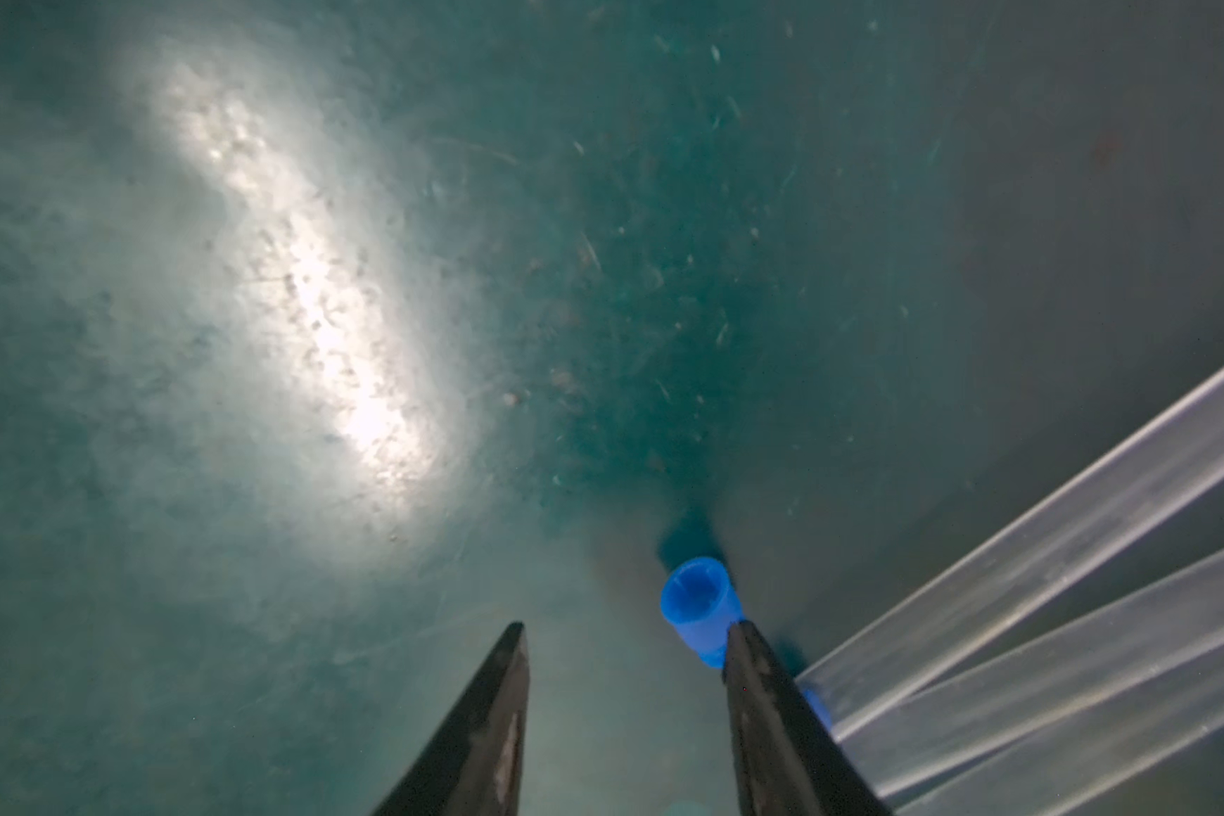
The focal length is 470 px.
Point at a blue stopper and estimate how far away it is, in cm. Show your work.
Pixel: (700, 606)
Opposite edges: (679, 634), (734, 589)
Size in pixels = sqrt((734 - 679)**2 + (634 - 589)**2) = 71 px
Actual size ~ 1.5 cm
Depth = focal length * actual size / size in pixels = 470 * 1.5 / 71 = 9.9 cm
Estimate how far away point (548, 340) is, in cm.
9.8
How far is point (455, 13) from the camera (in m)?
0.082
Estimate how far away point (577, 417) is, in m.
0.103
